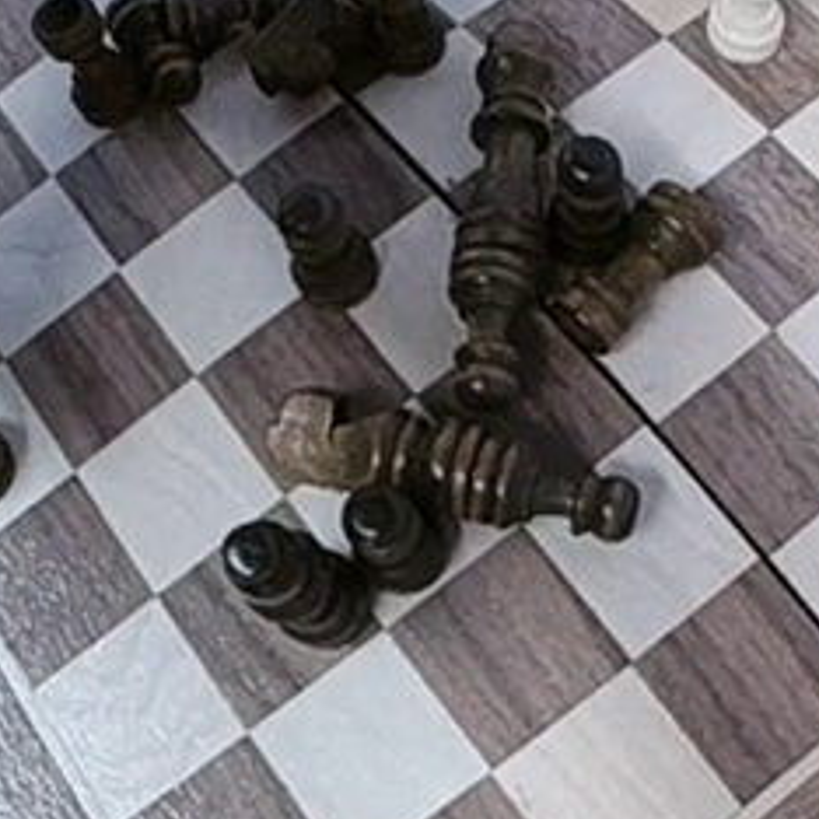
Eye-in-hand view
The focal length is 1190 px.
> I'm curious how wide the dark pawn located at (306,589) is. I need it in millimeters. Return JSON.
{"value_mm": 14}
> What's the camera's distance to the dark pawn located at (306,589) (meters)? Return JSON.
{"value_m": 0.188}
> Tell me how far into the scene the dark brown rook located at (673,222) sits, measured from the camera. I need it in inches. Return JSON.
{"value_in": 7.7}
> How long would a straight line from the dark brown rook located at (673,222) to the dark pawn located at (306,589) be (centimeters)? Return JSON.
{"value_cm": 8.9}
